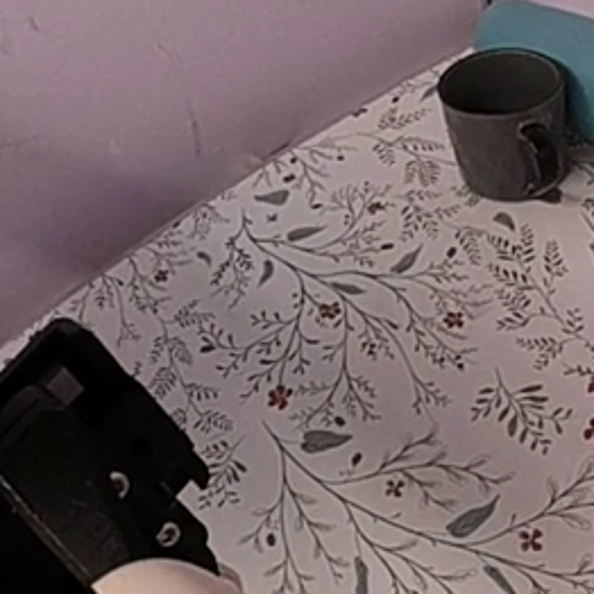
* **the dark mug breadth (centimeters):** 8.3
